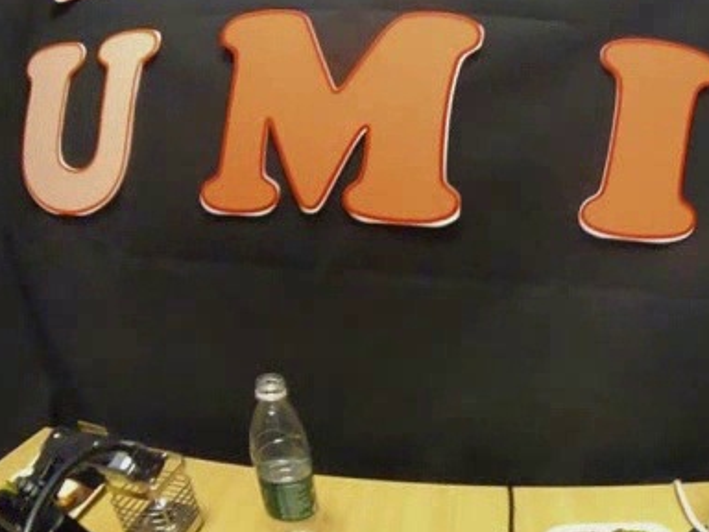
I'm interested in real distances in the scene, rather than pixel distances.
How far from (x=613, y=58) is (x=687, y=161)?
171 mm

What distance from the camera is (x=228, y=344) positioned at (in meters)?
0.79

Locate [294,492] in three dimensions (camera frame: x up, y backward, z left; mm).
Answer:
(-257, -587, 83)

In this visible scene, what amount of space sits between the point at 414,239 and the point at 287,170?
0.612ft

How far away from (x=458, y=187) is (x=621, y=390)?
1.148 feet

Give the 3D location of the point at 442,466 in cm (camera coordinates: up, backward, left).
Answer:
(-29.5, -73.8, -10.0)

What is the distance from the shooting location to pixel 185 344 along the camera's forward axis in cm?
80.0

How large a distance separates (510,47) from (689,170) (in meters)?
0.28

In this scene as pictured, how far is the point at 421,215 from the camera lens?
69.3 cm

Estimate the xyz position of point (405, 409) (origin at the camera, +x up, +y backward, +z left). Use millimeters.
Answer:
(-203, -737, -57)

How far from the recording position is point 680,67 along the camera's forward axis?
596 millimetres

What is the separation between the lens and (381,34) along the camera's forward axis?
0.68 metres

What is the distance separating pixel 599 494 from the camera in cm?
66.1

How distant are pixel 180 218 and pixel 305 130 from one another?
0.21 m

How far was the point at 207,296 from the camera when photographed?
2.562 feet

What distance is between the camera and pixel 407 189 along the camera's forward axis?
69.3 centimetres

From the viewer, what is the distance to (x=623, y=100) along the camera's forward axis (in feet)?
2.03

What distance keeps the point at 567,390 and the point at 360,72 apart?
1.673ft
